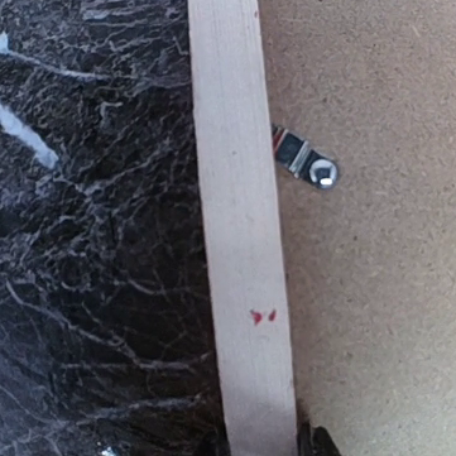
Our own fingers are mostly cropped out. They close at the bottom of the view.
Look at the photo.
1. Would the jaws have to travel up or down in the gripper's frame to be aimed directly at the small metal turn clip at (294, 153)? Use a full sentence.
In the gripper frame, the vertical direction toward the small metal turn clip at (294, 153) is up.
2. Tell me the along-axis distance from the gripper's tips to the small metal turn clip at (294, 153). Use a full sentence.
The forward offset of the small metal turn clip at (294, 153) from the gripper's fingertips along the tool axis is 1.4 inches.
